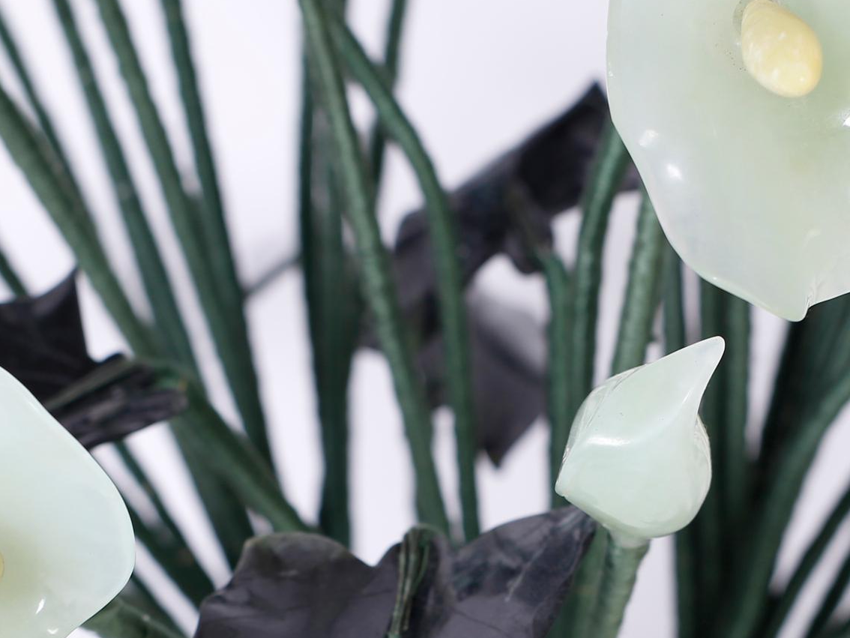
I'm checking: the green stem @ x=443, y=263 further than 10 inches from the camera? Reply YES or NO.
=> YES
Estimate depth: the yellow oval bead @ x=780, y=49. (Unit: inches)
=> About 11.1 inches
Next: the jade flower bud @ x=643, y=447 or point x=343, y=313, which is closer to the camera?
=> The jade flower bud @ x=643, y=447
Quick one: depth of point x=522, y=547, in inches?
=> About 12.3 inches
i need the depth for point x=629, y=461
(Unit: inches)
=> About 11.0 inches
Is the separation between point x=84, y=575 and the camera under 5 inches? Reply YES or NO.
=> NO
